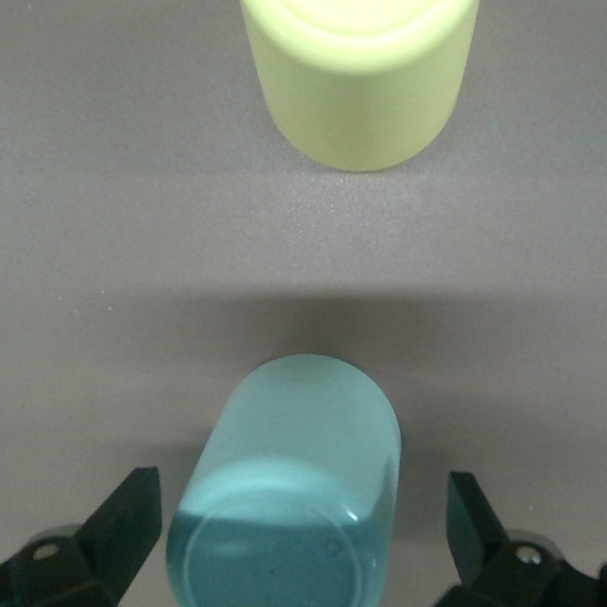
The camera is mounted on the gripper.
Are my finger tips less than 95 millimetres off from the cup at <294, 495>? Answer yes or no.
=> yes
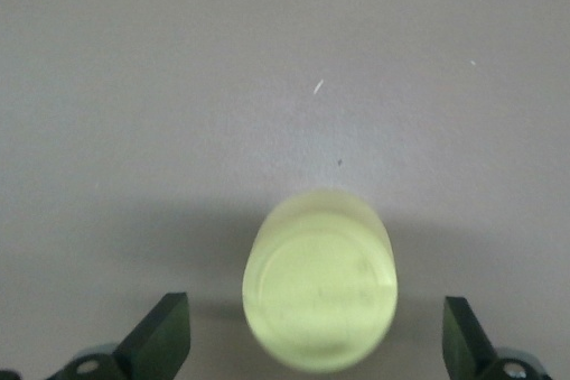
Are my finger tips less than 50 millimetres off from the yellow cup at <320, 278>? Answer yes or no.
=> yes
